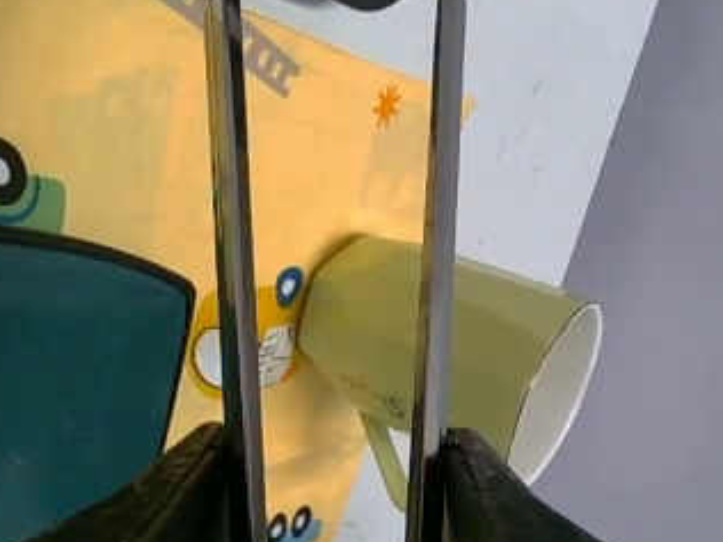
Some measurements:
Pixel column 289, row 536 appears at a camera distance of 447 mm.
Of pixel column 115, row 522 and pixel column 211, row 284, the one sitting further away is pixel column 211, row 284.
Weighing pixel column 44, row 469 against pixel column 296, row 193 for camera distance, the nearer is pixel column 44, row 469.
Looking through the camera, pixel column 200, row 268 is about 321 mm away.
The picture puts pixel column 51, row 101 at a depth of 247 mm.
